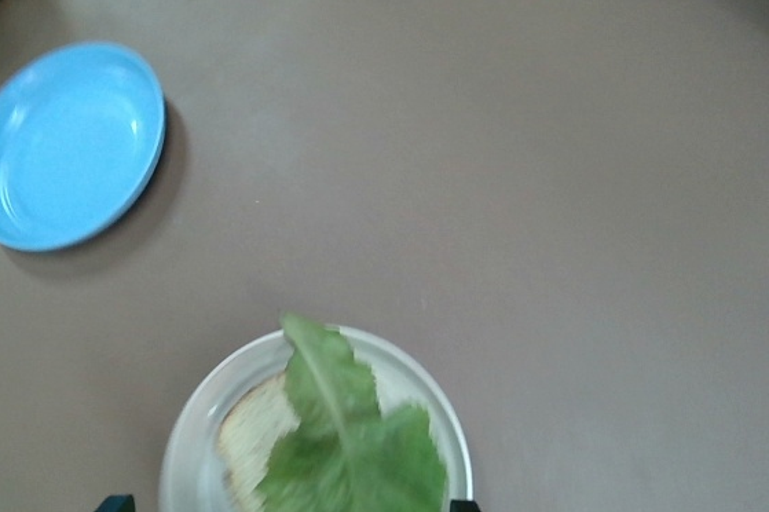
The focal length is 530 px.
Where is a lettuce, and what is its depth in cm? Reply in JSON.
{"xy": [351, 490], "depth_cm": 26.6}
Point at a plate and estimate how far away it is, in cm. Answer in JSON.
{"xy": [185, 496], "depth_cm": 35.3}
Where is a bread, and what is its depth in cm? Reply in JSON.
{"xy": [245, 439], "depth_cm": 35.9}
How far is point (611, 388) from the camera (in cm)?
32.6
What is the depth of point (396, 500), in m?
0.277
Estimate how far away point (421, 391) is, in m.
0.334
